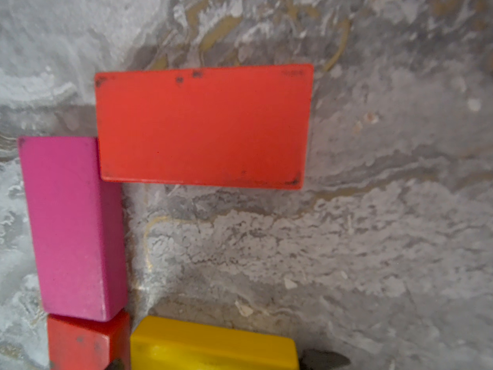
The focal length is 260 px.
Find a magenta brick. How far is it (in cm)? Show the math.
Position in the image: (72, 201)
Edge pixels: (31, 234), (122, 220)
Size in the image = sqrt((122 - 31)^2 + (234 - 220)^2) = 92 px
Physical size ≈ 3.1 cm
Depth = focal length * physical size / size in the image = 260 * 3.1 / 92 = 8.8 cm
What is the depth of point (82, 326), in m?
0.10
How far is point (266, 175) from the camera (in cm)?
7.1
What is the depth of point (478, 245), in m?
0.08
